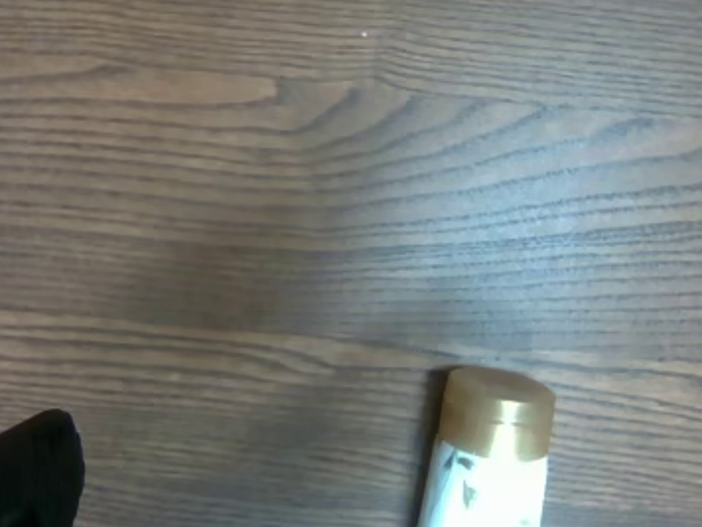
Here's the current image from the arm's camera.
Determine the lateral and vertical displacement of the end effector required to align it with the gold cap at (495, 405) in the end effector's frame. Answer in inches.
right 1.4 in; down 4.3 in
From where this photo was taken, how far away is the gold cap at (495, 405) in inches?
10.2 in
